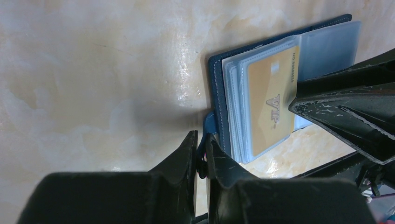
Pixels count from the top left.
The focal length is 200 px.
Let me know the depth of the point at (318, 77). 6.7 inches
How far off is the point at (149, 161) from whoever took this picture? 5.8 inches
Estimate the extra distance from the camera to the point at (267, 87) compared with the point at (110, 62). 1.8 inches
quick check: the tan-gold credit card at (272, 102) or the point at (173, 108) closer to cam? the point at (173, 108)
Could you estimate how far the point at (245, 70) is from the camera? 5.5 inches
